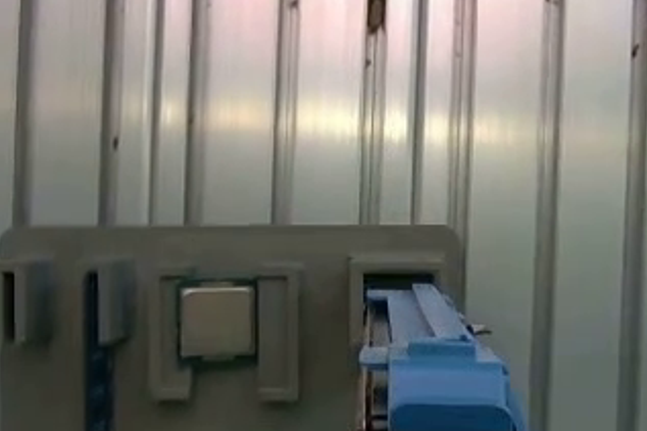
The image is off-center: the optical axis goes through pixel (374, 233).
Input: How many millimetres is the chip from the camera along each axis? The axes are x right, y down, z forward; give signed x, y, z.
Output: (-67, 37, 351)
